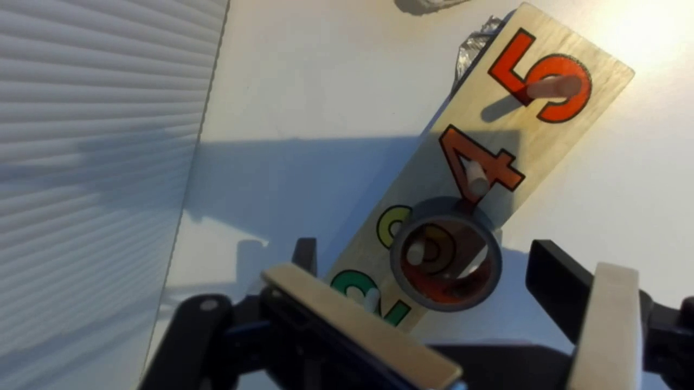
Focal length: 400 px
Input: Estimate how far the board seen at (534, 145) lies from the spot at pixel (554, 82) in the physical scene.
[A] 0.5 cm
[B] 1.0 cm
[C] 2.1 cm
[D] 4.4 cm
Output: [D]
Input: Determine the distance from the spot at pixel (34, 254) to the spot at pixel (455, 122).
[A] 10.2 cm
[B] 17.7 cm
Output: [B]
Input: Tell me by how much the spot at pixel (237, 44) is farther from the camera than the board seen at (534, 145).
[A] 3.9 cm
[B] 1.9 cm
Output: [A]
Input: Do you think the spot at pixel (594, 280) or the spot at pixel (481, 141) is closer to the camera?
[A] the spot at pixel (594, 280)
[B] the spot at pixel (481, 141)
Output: [A]
